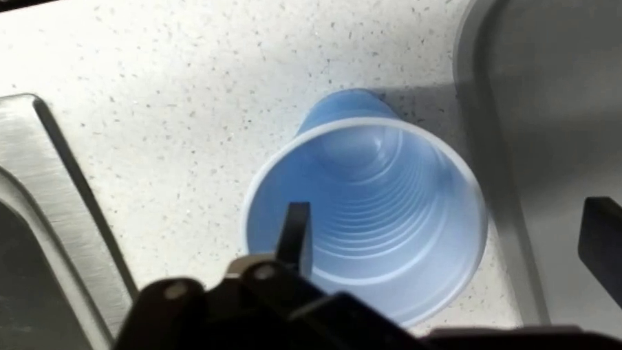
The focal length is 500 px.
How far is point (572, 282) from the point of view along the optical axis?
1.079ft

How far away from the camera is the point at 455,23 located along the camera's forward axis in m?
0.267

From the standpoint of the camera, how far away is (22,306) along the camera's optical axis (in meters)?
0.515

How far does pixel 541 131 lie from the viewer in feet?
0.942

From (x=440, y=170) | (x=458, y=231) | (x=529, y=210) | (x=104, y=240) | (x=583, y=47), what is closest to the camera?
(x=458, y=231)

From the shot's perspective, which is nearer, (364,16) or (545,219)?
(364,16)

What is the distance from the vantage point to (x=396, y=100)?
0.286m

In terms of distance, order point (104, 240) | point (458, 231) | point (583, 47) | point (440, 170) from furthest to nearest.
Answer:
point (104, 240) → point (583, 47) → point (440, 170) → point (458, 231)

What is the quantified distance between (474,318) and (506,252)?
0.061 meters

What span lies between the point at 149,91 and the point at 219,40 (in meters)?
0.050

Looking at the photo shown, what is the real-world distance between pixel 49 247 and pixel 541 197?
31.5 centimetres

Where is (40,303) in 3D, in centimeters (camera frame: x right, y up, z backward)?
(-25.9, -12.4, -51.2)

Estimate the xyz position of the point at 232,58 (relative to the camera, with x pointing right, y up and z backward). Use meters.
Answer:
(-0.043, 0.065, -0.280)

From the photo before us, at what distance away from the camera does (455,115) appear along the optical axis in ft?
0.945

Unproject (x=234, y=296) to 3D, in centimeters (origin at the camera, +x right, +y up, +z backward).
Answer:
(-1.7, -2.7, -11.6)

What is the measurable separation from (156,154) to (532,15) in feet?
0.746

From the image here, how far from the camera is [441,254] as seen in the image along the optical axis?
21.8 centimetres

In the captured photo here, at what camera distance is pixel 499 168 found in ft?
0.970

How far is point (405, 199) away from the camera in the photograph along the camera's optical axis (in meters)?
0.266

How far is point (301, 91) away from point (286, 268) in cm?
18.4

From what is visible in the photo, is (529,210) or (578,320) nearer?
(529,210)

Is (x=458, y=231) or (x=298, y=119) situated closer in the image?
(x=458, y=231)

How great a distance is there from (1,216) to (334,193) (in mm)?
218
